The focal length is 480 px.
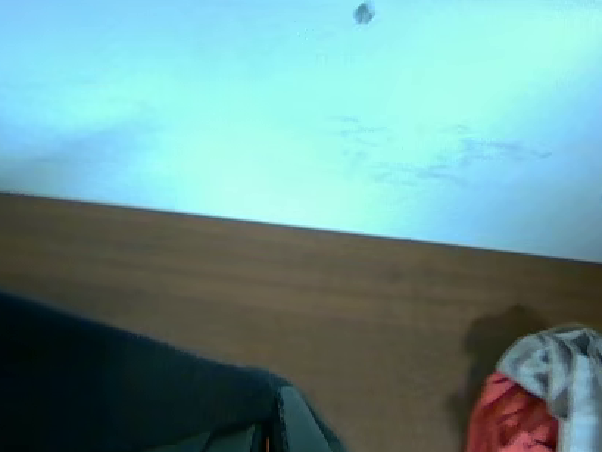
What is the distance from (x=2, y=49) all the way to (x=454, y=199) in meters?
0.597

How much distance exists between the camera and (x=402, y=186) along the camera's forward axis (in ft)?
2.130

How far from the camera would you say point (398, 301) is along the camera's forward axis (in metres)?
0.657

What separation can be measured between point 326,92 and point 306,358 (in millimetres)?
320

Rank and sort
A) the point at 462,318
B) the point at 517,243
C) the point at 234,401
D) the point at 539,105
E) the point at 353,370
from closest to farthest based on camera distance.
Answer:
the point at 234,401 < the point at 539,105 < the point at 353,370 < the point at 462,318 < the point at 517,243

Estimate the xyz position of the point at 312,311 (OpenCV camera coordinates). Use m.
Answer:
(0.015, 0.114, 0.637)

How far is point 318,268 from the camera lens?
683 mm

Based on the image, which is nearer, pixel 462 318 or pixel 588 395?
pixel 588 395

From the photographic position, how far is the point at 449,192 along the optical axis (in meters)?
0.648

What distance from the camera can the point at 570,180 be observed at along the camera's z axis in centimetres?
61.4

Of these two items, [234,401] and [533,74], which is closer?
[234,401]

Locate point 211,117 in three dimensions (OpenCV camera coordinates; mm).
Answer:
(-112, -135, 590)

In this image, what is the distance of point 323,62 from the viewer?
52.2 centimetres

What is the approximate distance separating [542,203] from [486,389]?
0.256m

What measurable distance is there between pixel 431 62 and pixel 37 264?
1.892 ft

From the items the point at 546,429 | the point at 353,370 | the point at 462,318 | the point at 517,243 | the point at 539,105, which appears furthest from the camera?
the point at 517,243

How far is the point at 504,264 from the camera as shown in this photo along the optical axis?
2.329ft

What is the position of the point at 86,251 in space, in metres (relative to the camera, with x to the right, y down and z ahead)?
(-0.314, 0.036, 0.674)

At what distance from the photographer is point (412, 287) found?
0.674 m

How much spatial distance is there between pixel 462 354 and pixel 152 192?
1.591 ft

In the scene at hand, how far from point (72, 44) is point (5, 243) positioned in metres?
0.327

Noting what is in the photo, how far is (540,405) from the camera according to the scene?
1.683 ft
